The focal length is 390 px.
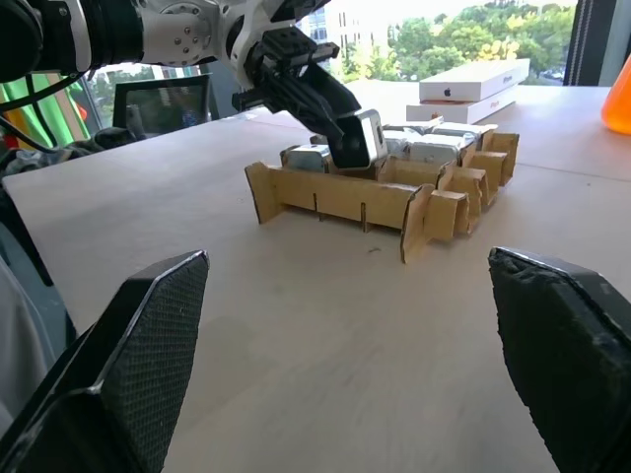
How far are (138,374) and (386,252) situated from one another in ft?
0.71

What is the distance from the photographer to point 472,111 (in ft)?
1.62

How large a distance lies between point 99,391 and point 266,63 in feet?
0.91

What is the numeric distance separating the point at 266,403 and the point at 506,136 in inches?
11.08

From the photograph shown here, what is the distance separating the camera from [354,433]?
0.489ft

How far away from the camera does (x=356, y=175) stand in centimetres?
30.9

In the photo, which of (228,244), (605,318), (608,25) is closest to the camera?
(605,318)

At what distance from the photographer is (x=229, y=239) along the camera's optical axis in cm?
31.1

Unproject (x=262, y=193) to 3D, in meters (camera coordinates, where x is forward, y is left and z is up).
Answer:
(0.318, 0.039, 0.033)

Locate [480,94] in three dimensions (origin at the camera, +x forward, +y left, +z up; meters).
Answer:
(0.490, -0.215, 0.177)

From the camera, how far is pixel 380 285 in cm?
23.3

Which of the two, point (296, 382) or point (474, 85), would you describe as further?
point (474, 85)

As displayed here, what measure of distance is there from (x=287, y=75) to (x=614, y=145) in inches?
13.12

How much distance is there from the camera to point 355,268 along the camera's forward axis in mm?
252

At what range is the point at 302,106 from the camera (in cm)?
28.4

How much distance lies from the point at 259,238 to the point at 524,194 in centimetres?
21.6

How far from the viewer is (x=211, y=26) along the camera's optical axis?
328 millimetres

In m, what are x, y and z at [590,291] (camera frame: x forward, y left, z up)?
(0.068, -0.049, -0.010)

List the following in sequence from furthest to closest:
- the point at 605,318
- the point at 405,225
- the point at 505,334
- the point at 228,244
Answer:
the point at 228,244 > the point at 405,225 > the point at 505,334 > the point at 605,318

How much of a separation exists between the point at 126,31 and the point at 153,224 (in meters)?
0.16

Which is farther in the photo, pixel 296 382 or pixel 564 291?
pixel 296 382

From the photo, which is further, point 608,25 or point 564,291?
point 608,25

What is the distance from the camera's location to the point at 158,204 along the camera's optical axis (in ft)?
1.31
